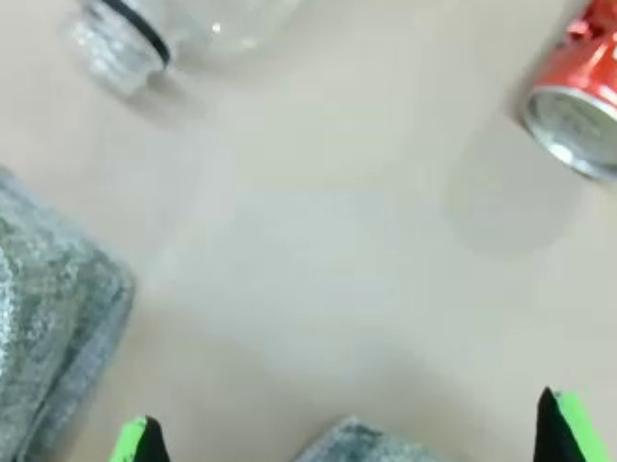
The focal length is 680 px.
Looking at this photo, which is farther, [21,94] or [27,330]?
[21,94]

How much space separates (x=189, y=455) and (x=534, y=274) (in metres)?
0.15

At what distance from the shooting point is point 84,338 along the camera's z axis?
23.2 centimetres

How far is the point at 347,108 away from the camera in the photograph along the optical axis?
0.26 metres

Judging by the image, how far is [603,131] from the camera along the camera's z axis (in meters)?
0.24

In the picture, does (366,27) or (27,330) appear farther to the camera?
(366,27)

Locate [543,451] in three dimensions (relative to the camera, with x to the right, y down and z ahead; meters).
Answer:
(0.049, 0.046, 0.130)

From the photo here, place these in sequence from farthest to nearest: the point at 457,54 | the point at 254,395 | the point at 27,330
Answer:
1. the point at 457,54
2. the point at 254,395
3. the point at 27,330

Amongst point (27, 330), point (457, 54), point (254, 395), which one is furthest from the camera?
point (457, 54)

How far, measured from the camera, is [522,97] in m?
0.27

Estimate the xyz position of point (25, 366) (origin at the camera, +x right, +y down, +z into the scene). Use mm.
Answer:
(-70, 33, 155)

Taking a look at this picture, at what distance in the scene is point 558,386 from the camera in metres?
0.26

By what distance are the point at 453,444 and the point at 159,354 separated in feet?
0.39

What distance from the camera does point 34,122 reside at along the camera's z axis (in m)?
0.25

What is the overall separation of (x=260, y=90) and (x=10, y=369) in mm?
157

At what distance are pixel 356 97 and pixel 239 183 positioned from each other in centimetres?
5.8

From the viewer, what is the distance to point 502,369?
0.838ft

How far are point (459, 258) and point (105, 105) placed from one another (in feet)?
0.49

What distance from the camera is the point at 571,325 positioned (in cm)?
26.1

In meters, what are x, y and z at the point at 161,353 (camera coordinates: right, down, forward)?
(-0.055, 0.045, 0.244)

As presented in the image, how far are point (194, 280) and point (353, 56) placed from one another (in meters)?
0.11

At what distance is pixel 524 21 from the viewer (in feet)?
0.91

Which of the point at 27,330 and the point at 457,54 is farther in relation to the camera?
the point at 457,54
